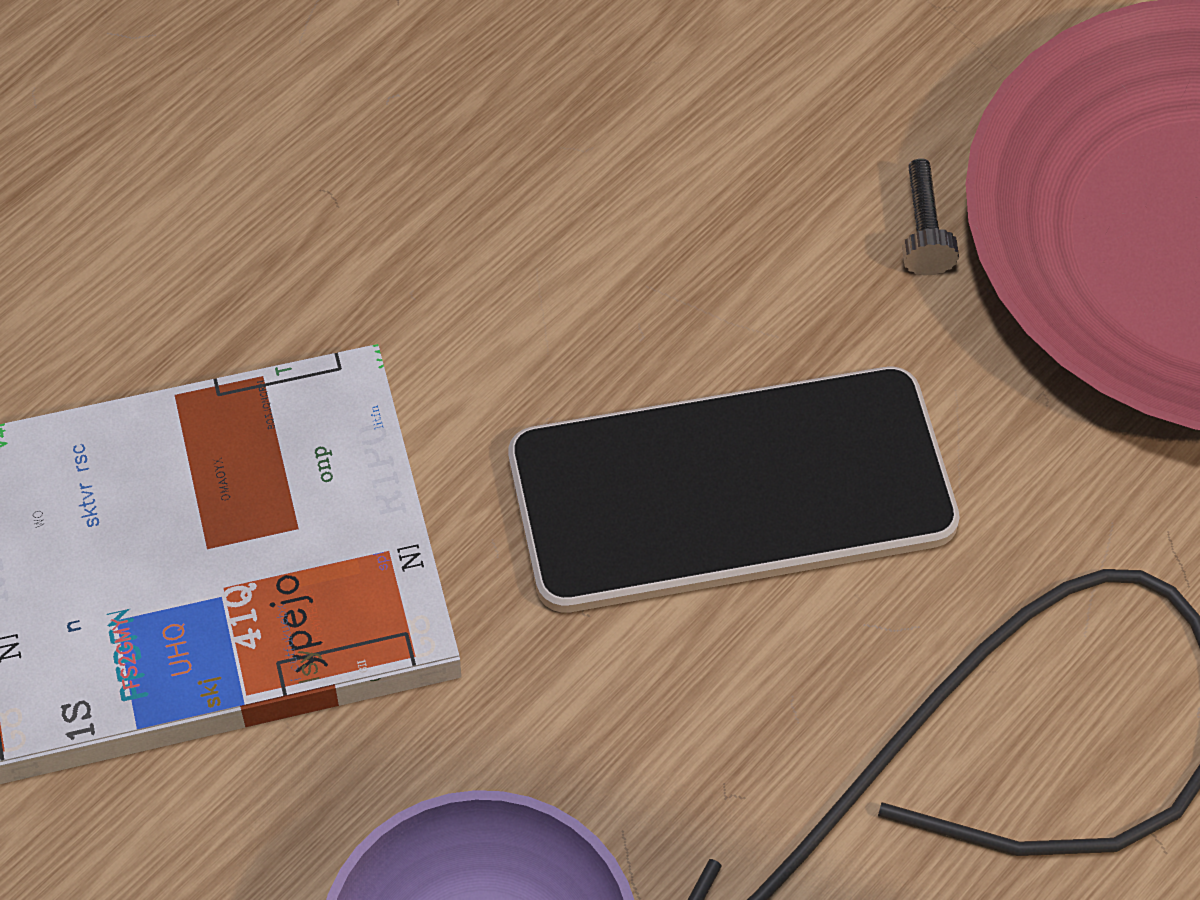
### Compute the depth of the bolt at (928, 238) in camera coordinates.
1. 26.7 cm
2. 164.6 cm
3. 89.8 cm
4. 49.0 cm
3

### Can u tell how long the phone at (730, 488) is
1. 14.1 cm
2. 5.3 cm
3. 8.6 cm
1

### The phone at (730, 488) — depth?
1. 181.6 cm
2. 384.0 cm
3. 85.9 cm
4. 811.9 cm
3

